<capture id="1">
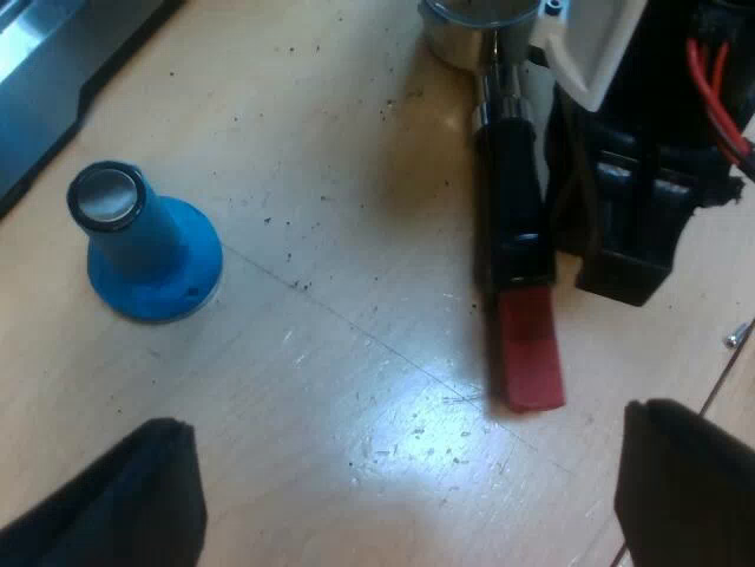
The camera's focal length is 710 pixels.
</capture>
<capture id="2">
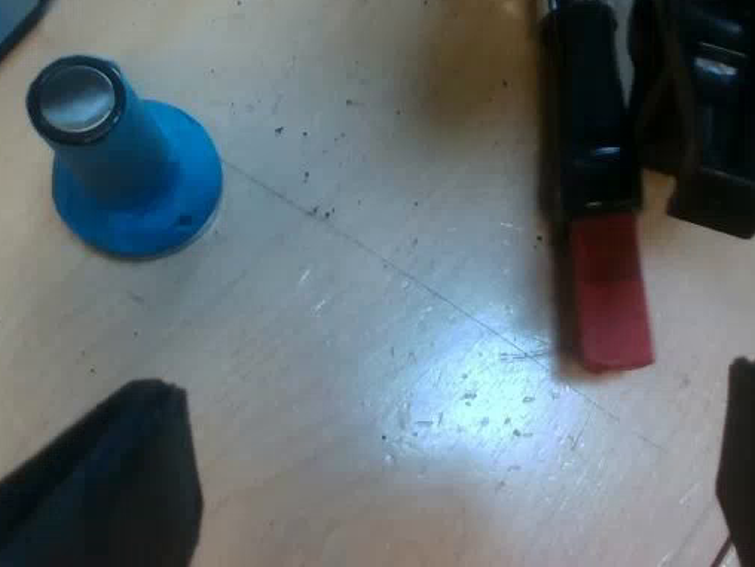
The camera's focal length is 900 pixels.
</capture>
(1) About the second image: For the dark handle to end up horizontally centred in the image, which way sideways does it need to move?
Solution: left
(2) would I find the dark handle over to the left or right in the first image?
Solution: right
